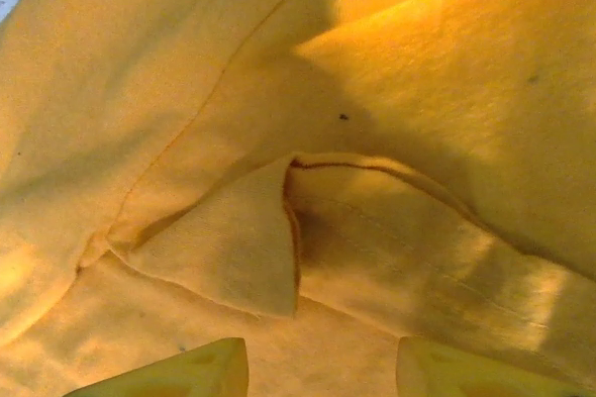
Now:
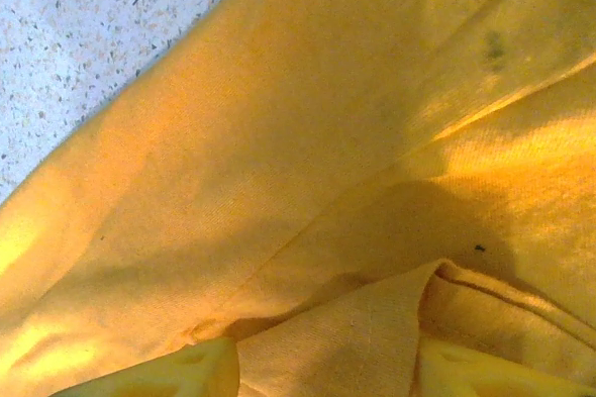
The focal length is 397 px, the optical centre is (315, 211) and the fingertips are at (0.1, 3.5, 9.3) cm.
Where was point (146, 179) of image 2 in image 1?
[57, 87]
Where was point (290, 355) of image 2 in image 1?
[191, 250]
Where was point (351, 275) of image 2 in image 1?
[240, 158]
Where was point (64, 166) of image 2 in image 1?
out of view
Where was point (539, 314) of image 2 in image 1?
[399, 176]
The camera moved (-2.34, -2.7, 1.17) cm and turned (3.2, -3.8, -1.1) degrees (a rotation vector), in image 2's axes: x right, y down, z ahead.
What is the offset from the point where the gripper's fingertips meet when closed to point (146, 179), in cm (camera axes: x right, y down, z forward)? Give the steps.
Same point in image 1: (57, 87)
Lens distortion: small
With the camera's turn undone = (57, 87) rotated by (-3.2, 3.8, 1.1) degrees = (99, 111)
Parallax in y = 111 - 179 = -68 px
Pixels from centre = 111 - 211 = -100 px
Depth = (focal length * move down - pixels from centre * move ahead) / parallax = (397 * (-2.7) - (-100) * 1.17) / (-68) = (-1071.9 - (-117)) / (-68) = -954.9 / (-68) = 14.0 cm
Right of the camera = (x - centre x) * depth / focal length = (146 - 315) * 14.0 / 397 = -6.0 cm
Down from the camera = (y - centre y) * depth / focal length = (179 - 211) * 14.0 / 397 = -1.1 cm
Offset = (right, down, depth) - fingertips = (-6.0, -1.1, 14.0) - (0.1, 3.5, 9.3) = (-6.1, -4.6, 4.7) cm
Between the fingers? no
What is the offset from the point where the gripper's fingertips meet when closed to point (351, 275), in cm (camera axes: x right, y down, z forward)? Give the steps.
Same point in image 1: (240, 158)
Lens distortion: small
With the camera's turn undone = (240, 158) rotated by (-3.2, 3.8, 1.1) degrees = (268, 180)
Parallax in y = 180 - 275 = -95 px
Pixels from centre = 180 - 211 = -31 px
Depth = (focal length * move down - pixels from centre * move ahead) / parallax = (397 * (-2.7) - (-31) * 1.17) / (-95) = (-1071.9 - (-36.27)) / (-95) = -1035.63 / (-95) = 10.9 cm
Right of the camera = (x - centre x) * depth / focal length = (351 - 315) * 10.9 / 397 = 1.0 cm
Down from the camera = (y - centre y) * depth / focal length = (275 - 211) * 10.9 / 397 = 1.8 cm
Offset = (right, down, depth) - fingertips = (1.0, 1.8, 10.9) - (0.1, 3.5, 9.3) = (0.9, -1.7, 1.6) cm
Between the fingers? no
